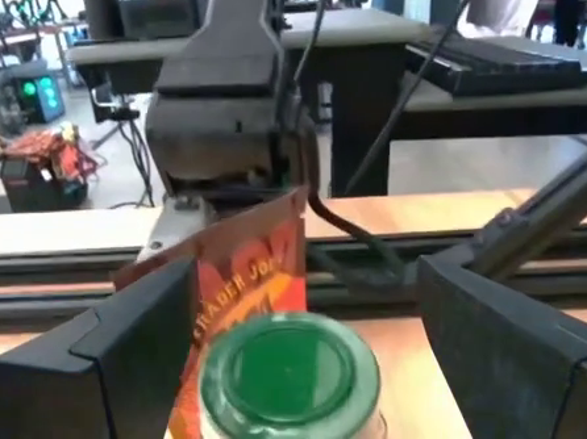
**Question:** Does the orange packet @ (x=236, y=281) miss out on being the less distant of it and the green-lidded jar from the lens?
**Answer:** Yes.

**Question:** Suppose the green-lidded jar and the orange packet @ (x=236, y=281) traded spots. Would the green-lidded jar then be farther from the camera than the orange packet @ (x=236, y=281)?
**Answer:** Yes.

